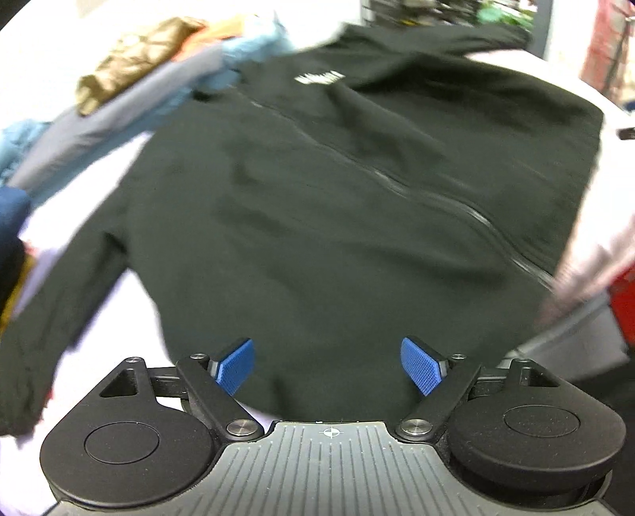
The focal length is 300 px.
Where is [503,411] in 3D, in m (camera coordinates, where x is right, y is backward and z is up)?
(0.043, -0.057, -0.035)

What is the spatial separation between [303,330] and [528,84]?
0.395m

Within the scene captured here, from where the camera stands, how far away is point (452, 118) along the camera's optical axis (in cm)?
31.7

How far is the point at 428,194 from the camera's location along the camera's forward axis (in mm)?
276

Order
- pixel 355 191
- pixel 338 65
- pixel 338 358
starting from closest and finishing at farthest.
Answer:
pixel 338 358 → pixel 355 191 → pixel 338 65

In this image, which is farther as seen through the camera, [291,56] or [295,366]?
[291,56]

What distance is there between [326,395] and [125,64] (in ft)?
4.524

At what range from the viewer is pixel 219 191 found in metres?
0.327

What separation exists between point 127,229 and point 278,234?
0.200m

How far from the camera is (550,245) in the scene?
0.709ft

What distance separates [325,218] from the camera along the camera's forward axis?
0.283m

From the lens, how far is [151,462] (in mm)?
43

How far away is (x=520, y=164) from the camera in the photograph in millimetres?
266

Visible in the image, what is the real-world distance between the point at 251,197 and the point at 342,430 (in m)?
0.286

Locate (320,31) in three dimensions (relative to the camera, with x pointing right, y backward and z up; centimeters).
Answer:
(-2.7, -118.9, 121.3)

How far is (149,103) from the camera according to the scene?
762 millimetres

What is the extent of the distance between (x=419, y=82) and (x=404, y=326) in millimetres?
333

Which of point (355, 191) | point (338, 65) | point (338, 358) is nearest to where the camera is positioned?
point (338, 358)

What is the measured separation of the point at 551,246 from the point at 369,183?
0.636ft

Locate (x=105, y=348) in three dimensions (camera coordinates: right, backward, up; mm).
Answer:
(-249, -260, -91)

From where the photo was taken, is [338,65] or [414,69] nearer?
[414,69]

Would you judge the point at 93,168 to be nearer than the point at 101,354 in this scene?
No

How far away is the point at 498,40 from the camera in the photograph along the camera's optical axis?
15.68 inches
